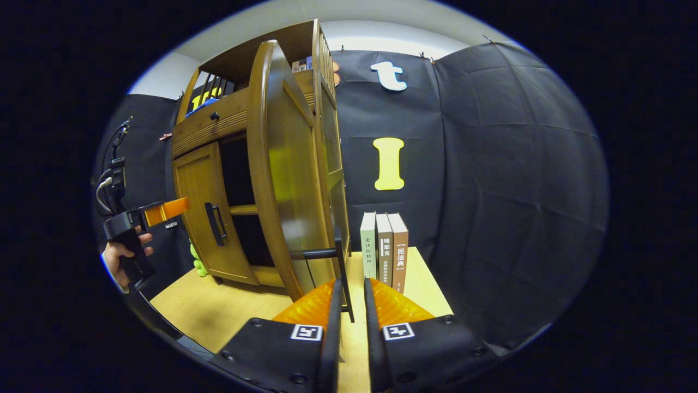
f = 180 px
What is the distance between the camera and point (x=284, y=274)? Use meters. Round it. 0.11 m, roughly.
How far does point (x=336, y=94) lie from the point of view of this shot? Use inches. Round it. That's 32 in.
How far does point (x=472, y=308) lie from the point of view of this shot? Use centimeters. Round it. It's 62 cm away.
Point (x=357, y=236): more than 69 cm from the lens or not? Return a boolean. True
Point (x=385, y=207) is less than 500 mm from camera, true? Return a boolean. False
